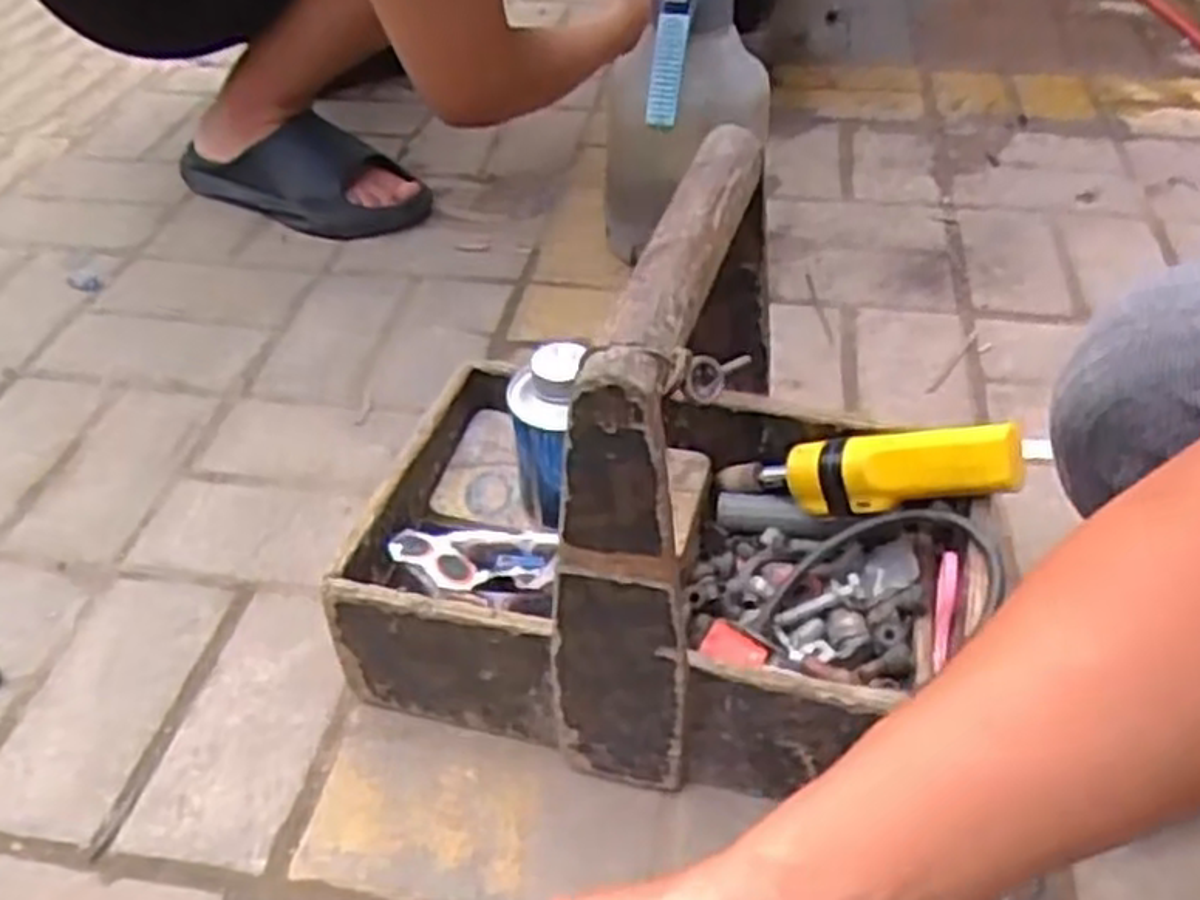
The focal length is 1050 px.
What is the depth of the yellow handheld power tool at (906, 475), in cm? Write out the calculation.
Opposite edges: (722, 490), (1053, 454)
Actual size across the view ≈ 20.3 cm
Size in pixels = √((1053 − 722)² + (490 − 454)²) = 333 px
Distance from the camera = focal length × actual size / size in pixels = 1050 × 20.3 / 333 = 64.0 cm
